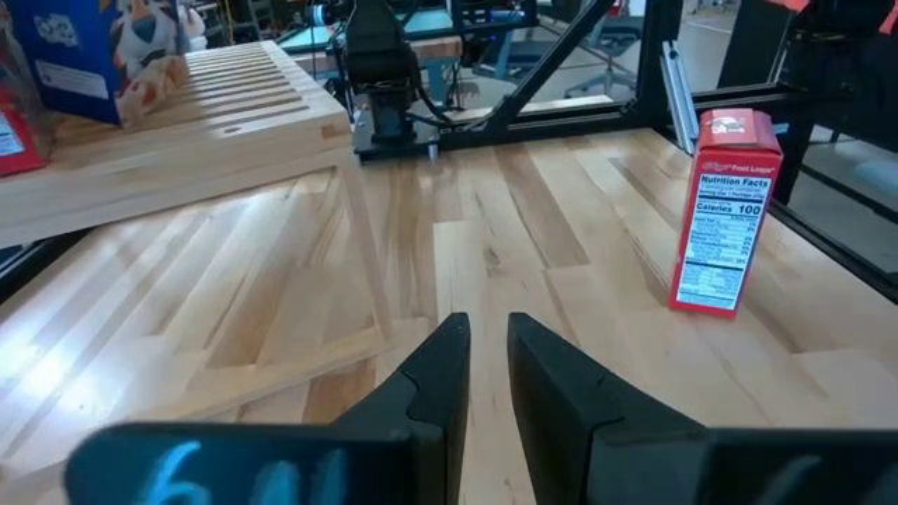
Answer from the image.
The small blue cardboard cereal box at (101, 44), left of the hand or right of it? Easy: left.
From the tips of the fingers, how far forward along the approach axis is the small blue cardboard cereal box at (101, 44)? About 15.7 centimeters, forward only.
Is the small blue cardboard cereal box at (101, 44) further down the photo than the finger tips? No.
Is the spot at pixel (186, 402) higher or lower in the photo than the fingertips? The spot at pixel (186, 402) is lower in the photo.
